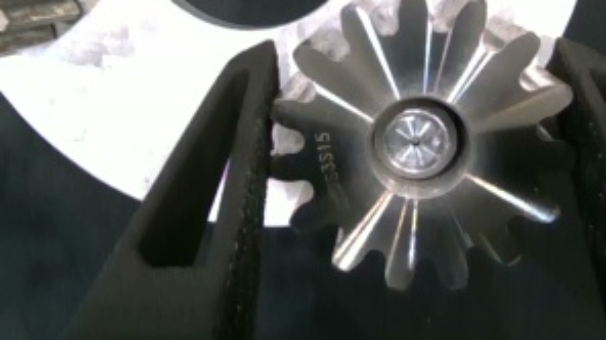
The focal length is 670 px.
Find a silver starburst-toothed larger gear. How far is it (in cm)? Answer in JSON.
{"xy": [420, 99], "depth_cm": 10.8}
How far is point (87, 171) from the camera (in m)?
0.156
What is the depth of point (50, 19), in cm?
13.0
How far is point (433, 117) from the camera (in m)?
0.109
